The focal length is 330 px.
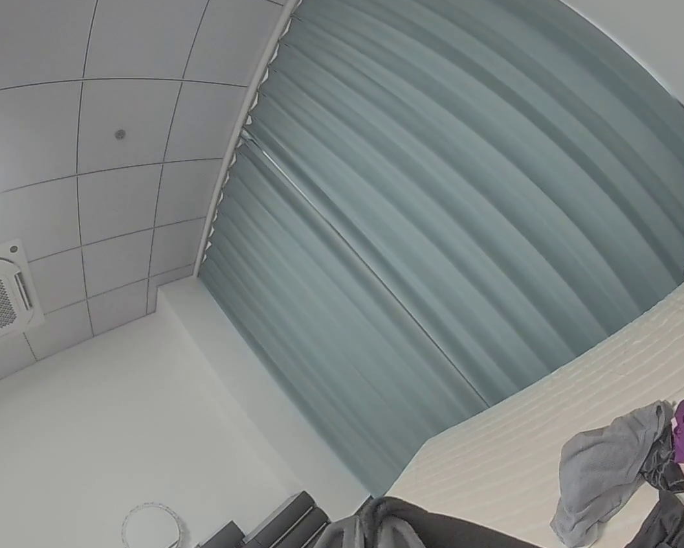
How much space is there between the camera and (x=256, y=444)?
8.902 feet

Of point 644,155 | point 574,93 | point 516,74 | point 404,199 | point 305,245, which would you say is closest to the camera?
point 644,155

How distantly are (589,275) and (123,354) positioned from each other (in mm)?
3716

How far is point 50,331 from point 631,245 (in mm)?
3999

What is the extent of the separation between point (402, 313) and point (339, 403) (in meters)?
1.05

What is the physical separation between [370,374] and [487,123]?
170.2 cm

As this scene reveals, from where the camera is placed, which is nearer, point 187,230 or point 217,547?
point 217,547

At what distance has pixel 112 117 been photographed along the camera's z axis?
1.73 meters

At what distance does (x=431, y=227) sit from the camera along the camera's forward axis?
1.77 m

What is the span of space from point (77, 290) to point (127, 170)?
112.4 centimetres

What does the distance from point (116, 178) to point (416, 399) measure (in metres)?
2.50

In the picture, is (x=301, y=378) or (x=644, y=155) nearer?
(x=644, y=155)

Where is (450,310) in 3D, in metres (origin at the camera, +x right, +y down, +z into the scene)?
(0.598, 0.190, 1.801)

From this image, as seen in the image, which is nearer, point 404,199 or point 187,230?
point 404,199

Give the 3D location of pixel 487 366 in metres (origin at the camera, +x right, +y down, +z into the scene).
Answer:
(0.817, 0.495, 1.721)

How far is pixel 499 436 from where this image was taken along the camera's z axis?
1042 millimetres

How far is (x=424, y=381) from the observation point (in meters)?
2.00

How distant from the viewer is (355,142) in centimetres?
193.9

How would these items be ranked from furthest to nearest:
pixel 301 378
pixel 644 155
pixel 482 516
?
1. pixel 301 378
2. pixel 644 155
3. pixel 482 516

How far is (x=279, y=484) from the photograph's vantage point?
8.753 ft

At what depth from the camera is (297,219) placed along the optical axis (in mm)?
2357

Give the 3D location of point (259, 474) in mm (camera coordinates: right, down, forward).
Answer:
(-784, 1789, 2664)

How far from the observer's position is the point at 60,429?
2.19m
